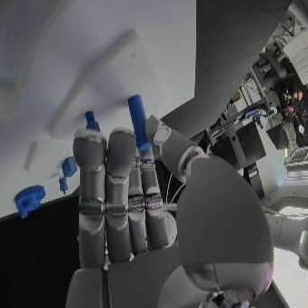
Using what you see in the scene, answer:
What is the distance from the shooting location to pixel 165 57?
0.111 metres

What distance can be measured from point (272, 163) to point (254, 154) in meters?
2.692

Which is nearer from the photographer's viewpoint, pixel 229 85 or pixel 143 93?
pixel 143 93

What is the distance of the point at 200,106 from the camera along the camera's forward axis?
29.0 cm

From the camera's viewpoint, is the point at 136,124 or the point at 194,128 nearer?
the point at 136,124

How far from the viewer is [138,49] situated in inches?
3.51

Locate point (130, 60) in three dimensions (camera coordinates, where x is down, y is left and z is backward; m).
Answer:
(-0.063, 0.021, -0.094)

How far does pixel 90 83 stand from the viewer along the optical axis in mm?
88

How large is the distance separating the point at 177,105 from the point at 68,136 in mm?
182

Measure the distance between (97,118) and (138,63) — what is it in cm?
6.6

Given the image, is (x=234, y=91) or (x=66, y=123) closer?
(x=66, y=123)

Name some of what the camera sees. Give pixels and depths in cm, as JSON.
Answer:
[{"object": "blue pin", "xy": [139, 120], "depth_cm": 12.6}]

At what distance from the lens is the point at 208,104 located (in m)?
0.299

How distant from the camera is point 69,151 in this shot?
0.149 meters

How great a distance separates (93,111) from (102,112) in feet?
0.046

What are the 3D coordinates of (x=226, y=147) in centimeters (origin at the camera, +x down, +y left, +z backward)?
(-7.0, -72.5, -109.3)

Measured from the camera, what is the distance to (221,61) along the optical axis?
154mm

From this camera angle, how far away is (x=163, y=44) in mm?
95
